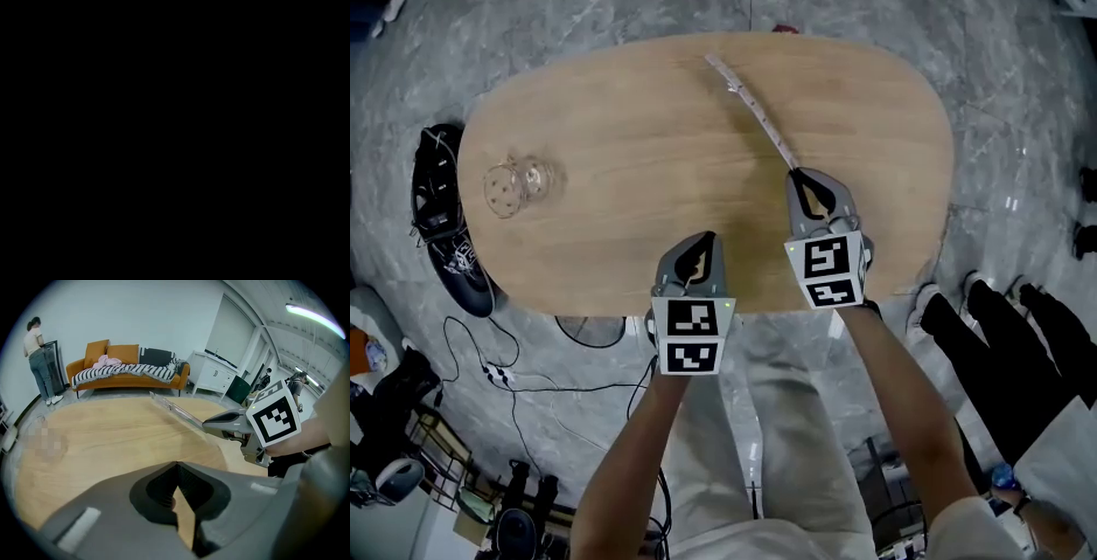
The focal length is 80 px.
<question>Which is further off, the strip @ (173, 406) or pixel (133, 360)?</question>
<answer>pixel (133, 360)</answer>
<question>distance camera pixel (150, 406)
No need to be exact. Say it as you would aloud.</question>
<answer>thirty centimetres</answer>
<question>I want the one farther from the camera, pixel (229, 388) or pixel (233, 465).</question>
<answer>pixel (229, 388)</answer>
<question>how much behind pixel (119, 453) is pixel (179, 425)
No need to be exact. Say it as you would aloud.</question>
<answer>eleven centimetres</answer>
<question>What's the distance from my viewpoint to pixel (138, 454)? No need to be exact. Say it as you would aloud.</question>
<answer>seventeen centimetres</answer>
